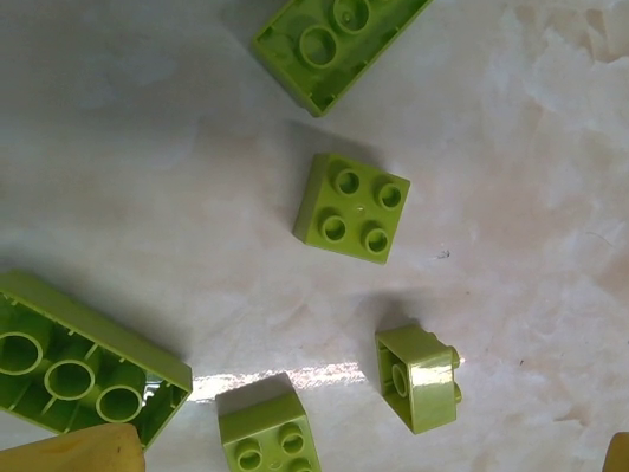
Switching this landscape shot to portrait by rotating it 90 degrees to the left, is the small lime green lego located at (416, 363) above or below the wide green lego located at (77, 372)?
above
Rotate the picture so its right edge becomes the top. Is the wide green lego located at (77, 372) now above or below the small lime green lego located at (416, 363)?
below
